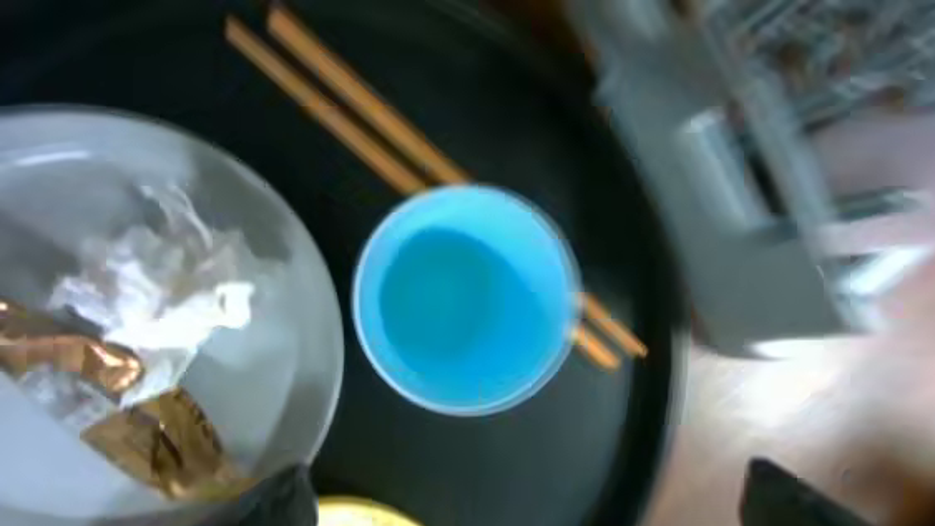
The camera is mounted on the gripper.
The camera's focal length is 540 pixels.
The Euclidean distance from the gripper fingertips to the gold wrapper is 23.6 cm.
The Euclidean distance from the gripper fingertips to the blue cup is 14.6 cm.
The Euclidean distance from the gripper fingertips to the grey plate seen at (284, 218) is 21.3 cm.
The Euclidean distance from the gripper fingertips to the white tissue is 23.2 cm.
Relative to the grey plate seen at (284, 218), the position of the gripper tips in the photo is lower.
